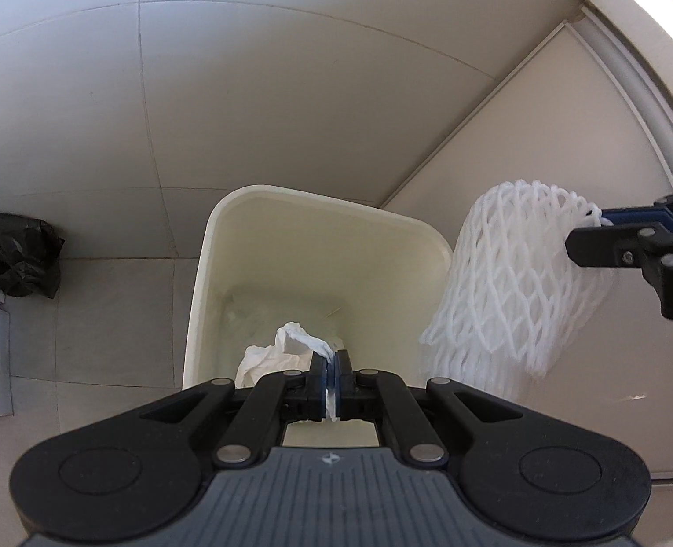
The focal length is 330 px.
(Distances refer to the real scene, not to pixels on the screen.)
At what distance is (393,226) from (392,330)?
11.9cm

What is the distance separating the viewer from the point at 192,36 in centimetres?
19.1

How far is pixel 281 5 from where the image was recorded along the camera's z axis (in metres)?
0.18

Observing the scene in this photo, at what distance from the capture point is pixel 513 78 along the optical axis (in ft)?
0.81

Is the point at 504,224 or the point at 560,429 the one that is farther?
the point at 504,224

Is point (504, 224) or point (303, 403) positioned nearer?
point (303, 403)

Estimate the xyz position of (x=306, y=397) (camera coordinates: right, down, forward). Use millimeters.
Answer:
(-9, 37, 92)

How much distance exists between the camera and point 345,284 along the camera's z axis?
1.229 feet

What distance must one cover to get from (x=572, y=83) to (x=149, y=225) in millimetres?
584

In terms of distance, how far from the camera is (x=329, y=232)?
0.28m

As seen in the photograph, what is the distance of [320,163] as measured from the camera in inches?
15.25

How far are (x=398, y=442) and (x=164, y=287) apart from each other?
2.107ft

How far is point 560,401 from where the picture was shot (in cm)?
20.7

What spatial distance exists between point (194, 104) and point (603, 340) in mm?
407

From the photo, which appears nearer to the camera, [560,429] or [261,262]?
[560,429]

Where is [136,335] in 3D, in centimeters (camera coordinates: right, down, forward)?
(-39.4, 12.0, 54.5)

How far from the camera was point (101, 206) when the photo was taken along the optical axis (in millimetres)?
385

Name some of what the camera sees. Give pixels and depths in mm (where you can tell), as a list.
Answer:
- white foam mesh sleeve (508,282)
- cream plastic bin (227,228): 228 mm
- black plastic bag (20,255)
- cream cabinet panel (552,158): 220 mm
- crumpled white tissue (284,352)
